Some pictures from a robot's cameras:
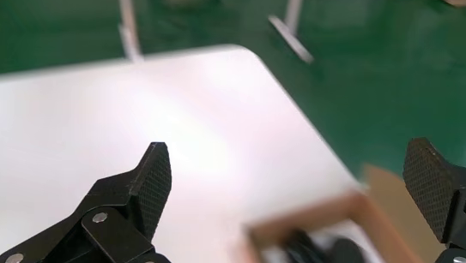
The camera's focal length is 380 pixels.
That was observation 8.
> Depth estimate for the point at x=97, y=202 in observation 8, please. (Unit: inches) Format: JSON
{"estimate_in": 4.4}
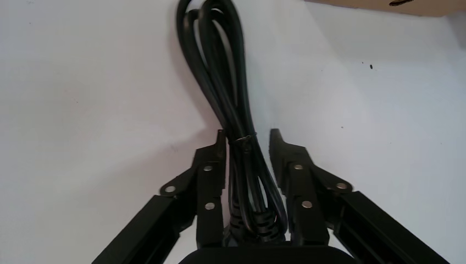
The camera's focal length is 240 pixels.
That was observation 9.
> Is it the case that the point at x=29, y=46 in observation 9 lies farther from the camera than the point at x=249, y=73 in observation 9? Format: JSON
{"estimate": false}
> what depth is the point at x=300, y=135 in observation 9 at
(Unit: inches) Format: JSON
{"estimate_in": 7.8}
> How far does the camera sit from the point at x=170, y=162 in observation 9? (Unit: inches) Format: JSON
{"estimate_in": 6.1}
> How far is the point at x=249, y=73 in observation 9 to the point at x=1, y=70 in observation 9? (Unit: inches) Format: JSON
{"estimate_in": 5.5}
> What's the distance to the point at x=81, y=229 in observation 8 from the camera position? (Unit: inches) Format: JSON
{"estimate_in": 4.1}
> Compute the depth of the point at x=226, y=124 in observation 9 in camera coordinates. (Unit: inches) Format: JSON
{"estimate_in": 5.5}
